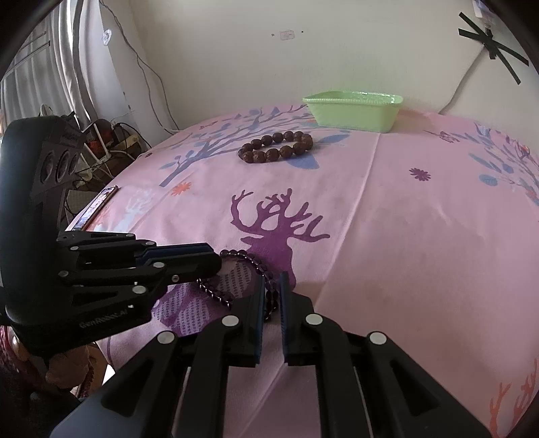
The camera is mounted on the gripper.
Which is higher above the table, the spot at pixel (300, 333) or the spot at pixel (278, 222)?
the spot at pixel (300, 333)
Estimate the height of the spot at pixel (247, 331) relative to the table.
1.4 inches
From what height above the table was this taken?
4.5 inches
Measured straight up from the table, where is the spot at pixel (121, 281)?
2.1 inches
